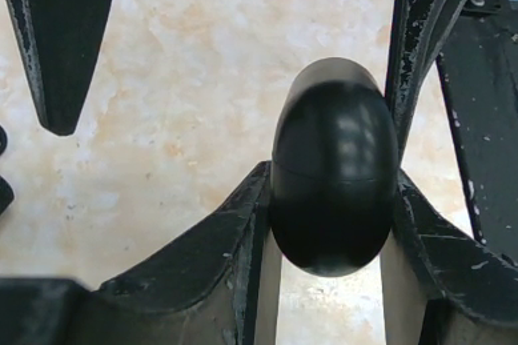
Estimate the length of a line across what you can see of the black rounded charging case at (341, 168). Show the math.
Physical span ≈ 2.3 cm
Endpoints: (272, 158), (395, 176)
Span in the image = √((395 - 272)² + (176 - 158)²) = 124 px
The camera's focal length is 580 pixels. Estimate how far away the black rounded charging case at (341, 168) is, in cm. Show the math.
Distance from the camera = focal length × physical span / span in the image = 580 × 2.3 / 124 = 10.8 cm
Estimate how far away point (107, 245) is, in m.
0.34
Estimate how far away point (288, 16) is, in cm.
50.1
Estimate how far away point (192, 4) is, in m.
0.49
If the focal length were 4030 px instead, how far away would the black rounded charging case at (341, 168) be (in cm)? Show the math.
Distance from the camera = focal length × physical span / span in the image = 4030 × 2.3 / 124 = 74.8 cm
